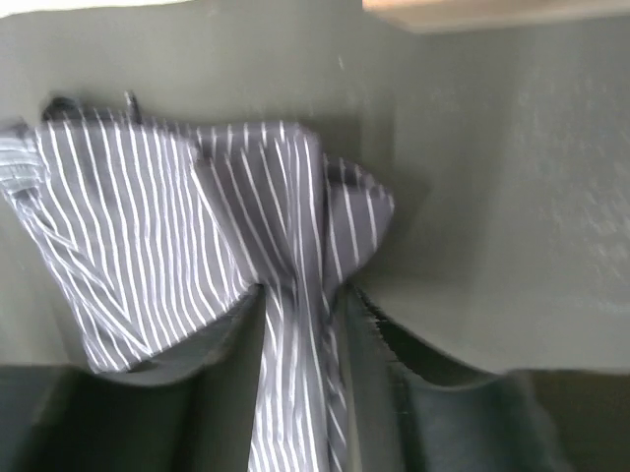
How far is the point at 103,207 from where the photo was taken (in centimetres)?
16.8

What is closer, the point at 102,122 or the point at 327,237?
the point at 327,237

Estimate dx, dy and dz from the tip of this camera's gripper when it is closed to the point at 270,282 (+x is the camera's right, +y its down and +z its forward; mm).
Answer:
(-12, -4, -9)

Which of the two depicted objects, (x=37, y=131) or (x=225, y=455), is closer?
(x=225, y=455)

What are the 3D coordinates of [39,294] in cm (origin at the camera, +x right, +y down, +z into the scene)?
(-19.3, 3.9, 26.8)

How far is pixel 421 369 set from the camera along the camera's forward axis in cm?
7.3

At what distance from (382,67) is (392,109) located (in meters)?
0.013

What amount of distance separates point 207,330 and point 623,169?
116 mm

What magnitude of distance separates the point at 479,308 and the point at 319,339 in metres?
0.056

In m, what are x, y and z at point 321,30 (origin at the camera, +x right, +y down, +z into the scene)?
(0.002, -0.067, 0.123)

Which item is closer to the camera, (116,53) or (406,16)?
(406,16)

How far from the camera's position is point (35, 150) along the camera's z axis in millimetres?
159

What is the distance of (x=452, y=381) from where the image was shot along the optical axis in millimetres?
64

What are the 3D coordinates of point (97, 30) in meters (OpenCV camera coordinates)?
(-0.093, -0.090, 0.164)

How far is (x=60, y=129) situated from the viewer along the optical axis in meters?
0.154

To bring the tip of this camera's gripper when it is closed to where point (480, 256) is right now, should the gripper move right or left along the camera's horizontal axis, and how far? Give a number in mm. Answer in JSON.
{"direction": "right", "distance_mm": 58}

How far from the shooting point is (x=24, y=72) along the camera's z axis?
7.65 inches

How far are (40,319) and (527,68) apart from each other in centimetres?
33.0

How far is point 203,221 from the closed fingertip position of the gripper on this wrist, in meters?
0.049

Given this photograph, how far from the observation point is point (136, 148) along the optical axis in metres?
0.155

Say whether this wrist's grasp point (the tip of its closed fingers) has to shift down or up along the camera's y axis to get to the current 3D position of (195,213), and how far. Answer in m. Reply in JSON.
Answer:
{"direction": "up", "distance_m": 0.030}

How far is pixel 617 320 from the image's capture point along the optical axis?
113 mm

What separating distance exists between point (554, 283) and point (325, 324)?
7.5cm

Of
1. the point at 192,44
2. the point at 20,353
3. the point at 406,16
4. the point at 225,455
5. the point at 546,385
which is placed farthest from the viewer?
the point at 20,353

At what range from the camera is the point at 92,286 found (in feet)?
0.613

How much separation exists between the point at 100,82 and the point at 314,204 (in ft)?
0.412

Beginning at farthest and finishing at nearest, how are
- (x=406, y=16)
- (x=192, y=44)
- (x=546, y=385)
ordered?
(x=192, y=44)
(x=406, y=16)
(x=546, y=385)
